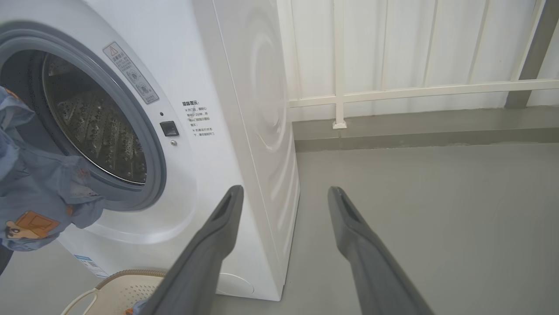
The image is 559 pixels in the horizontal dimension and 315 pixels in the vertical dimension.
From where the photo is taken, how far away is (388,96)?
105.8 cm

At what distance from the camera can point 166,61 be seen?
23.7 cm

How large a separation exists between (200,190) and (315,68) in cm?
97.6

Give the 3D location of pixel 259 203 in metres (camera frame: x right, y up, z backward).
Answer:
(-0.037, -0.049, -0.379)

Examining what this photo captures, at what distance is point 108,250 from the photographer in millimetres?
525

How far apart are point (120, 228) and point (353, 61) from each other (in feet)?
3.718

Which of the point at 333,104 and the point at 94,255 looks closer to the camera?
the point at 94,255

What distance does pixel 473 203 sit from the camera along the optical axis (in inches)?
26.57

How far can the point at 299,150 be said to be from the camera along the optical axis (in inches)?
46.43

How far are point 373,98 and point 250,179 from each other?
97.8cm

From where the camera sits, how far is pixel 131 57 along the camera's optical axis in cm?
25.7

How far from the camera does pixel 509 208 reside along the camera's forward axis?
62.9cm

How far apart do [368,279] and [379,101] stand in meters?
1.291

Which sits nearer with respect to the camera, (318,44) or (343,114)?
(318,44)

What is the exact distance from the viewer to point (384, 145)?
1.058 m

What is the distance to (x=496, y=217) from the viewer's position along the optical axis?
0.612 metres

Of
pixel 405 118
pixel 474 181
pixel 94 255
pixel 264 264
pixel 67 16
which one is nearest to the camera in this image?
pixel 67 16

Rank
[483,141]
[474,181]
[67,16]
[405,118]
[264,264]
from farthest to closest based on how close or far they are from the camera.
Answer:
[405,118]
[483,141]
[474,181]
[264,264]
[67,16]

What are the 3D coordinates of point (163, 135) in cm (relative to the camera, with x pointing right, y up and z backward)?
(-17.4, 6.0, -31.8)

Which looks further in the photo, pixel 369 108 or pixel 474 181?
pixel 369 108

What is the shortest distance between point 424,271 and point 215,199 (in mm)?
534

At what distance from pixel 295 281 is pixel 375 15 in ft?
3.640

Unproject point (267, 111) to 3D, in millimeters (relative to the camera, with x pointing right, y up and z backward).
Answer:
(-26, 131, -438)
